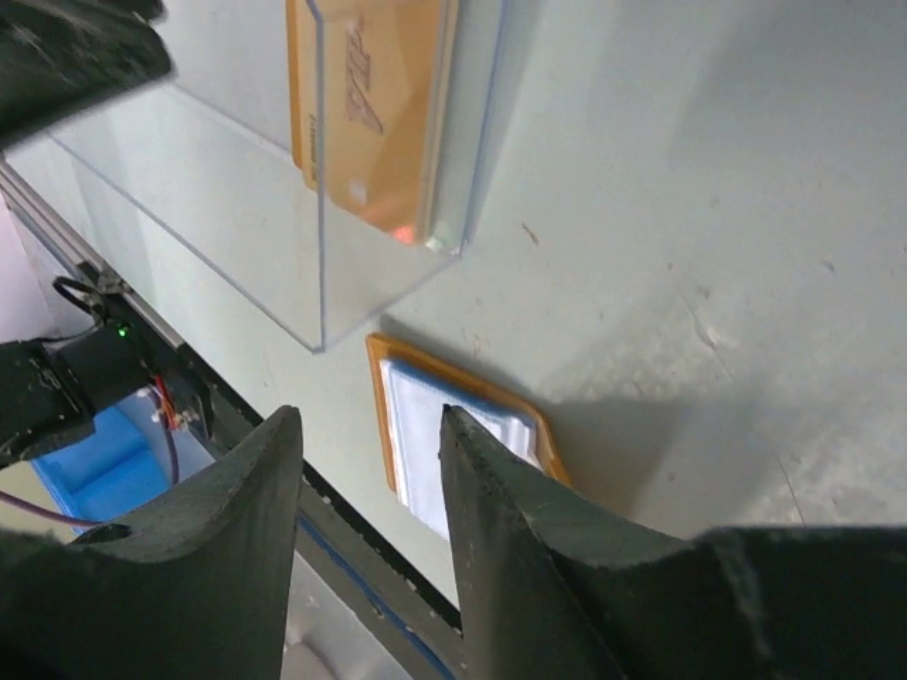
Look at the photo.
Would moving the gripper 30 mm in its pointing direction leave it still before the card holder at (418, 437)?
Answer:
Yes.
Is the card holder at (418, 437) further left than the gripper is?
Answer:
No.
